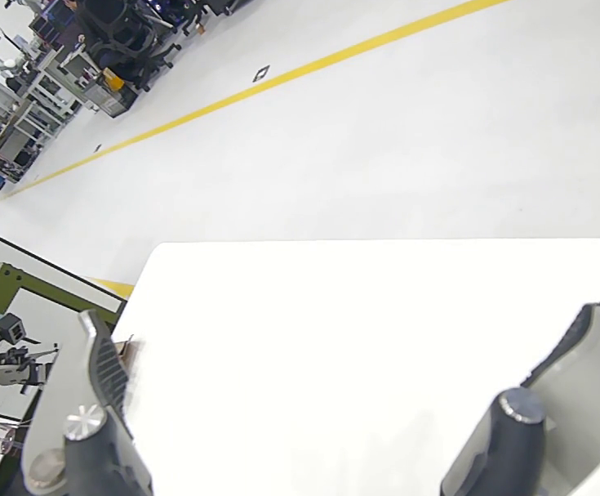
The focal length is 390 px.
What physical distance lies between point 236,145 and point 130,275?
0.99m

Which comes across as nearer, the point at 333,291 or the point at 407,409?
the point at 407,409

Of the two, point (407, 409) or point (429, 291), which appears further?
point (429, 291)

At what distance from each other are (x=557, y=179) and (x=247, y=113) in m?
1.91

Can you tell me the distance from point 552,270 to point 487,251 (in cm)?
6.5

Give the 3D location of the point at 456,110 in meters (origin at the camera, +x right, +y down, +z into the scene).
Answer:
(0.566, -0.506, 1.427)

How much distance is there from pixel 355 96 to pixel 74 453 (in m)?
1.99

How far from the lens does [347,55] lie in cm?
214.4

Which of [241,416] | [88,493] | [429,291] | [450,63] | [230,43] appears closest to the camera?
[88,493]

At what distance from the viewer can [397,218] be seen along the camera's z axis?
1.32 meters

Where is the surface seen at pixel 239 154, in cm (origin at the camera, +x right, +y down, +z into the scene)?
(-35.8, -52.8, 226.9)

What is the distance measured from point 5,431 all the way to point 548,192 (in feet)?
5.37

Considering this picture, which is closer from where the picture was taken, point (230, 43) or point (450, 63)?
point (450, 63)

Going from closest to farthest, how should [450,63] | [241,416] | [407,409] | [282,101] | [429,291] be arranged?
[407,409], [429,291], [241,416], [450,63], [282,101]

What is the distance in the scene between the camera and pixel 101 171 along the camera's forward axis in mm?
3741

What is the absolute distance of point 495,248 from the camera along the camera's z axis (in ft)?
1.24

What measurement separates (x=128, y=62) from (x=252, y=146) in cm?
258.9

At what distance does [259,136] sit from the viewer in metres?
2.25

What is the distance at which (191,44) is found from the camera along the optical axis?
4232mm

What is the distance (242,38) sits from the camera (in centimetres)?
336.4

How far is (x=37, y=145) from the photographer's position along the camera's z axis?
5.65 metres

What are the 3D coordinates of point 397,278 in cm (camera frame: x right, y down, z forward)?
(10.6, 3.3, 43.4)

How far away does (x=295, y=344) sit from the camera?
1.557 feet
